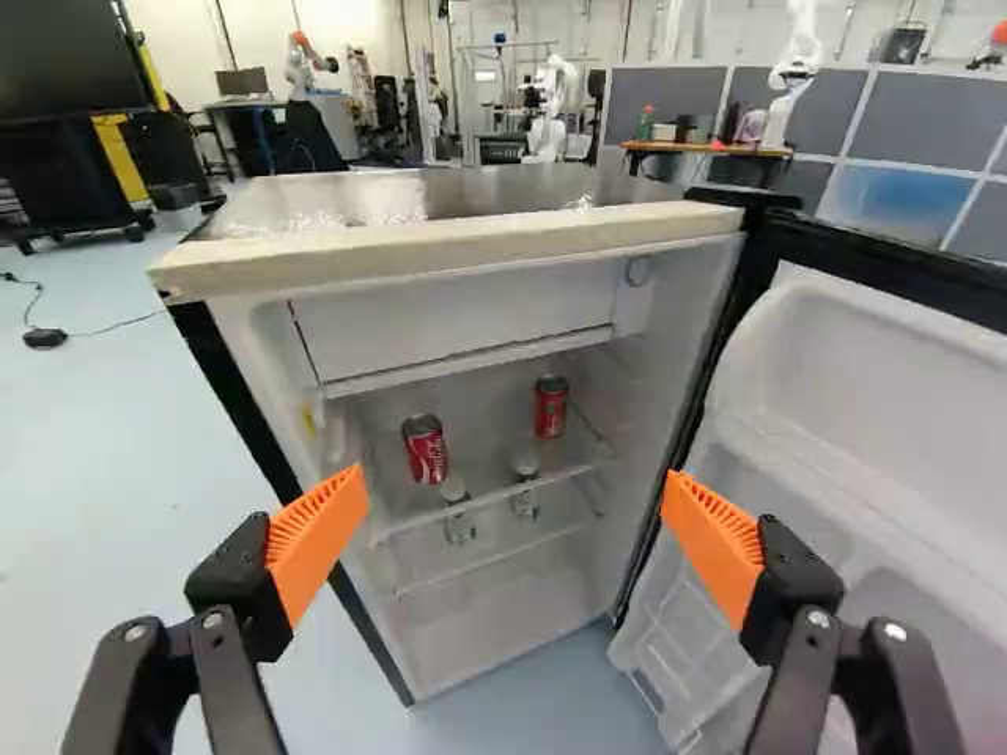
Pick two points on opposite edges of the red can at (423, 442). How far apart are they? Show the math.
Physical size ~ 10.8 cm
Edges: (419, 416), (432, 484)
Apparent size = sqrt((432 - 419)**2 + (484 - 416)**2) = 69 px
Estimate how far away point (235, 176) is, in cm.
556.2
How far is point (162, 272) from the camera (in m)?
0.208
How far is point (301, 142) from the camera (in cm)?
461.5
